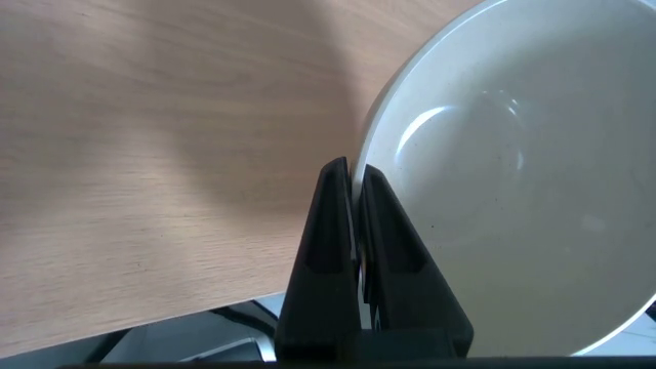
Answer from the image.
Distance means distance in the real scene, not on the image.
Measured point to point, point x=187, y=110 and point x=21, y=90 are 5.6 centimeters apart.
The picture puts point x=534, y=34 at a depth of 12.6 centimeters.
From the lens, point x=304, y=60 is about 18.9 centimeters away.
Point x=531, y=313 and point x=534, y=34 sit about 12.0 centimeters from each other.
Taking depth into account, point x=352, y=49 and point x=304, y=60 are 4.1 centimeters apart.
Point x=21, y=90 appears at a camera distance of 11.3 centimeters.
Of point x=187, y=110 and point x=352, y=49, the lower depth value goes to point x=187, y=110.
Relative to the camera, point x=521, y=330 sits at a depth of 14.6 centimeters.
